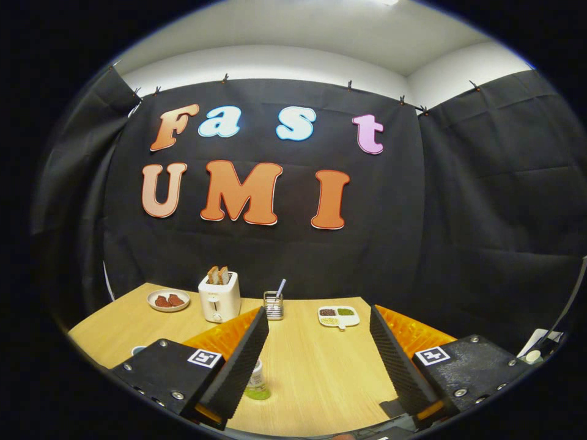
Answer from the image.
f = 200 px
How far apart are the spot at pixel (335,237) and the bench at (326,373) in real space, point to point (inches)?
About 25 in apart.

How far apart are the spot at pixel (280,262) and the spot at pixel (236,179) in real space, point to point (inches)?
About 18 in apart.

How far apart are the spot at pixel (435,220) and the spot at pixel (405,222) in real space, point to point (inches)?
About 6 in apart.

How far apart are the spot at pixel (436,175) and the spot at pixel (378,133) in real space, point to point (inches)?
About 15 in apart.

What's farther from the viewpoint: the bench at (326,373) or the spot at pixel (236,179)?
I'd go with the spot at pixel (236,179).

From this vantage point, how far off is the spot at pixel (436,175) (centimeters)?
Its depth is about 80 cm.

